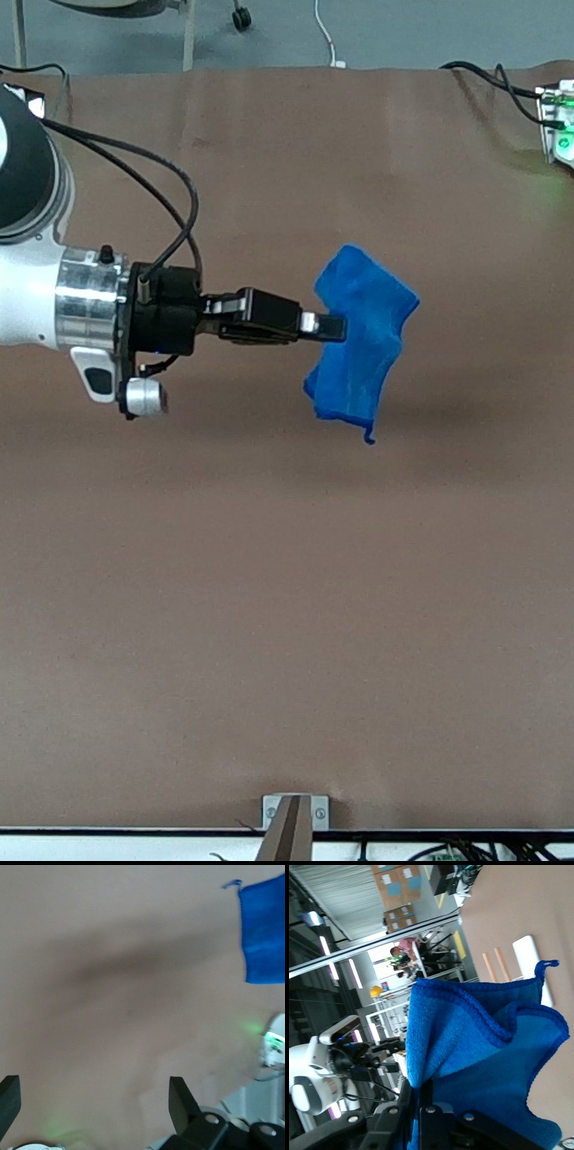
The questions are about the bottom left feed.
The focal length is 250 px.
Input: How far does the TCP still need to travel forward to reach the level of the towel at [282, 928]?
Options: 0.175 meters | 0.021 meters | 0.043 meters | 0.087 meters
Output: 0.175 meters
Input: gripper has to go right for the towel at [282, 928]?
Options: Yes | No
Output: Yes
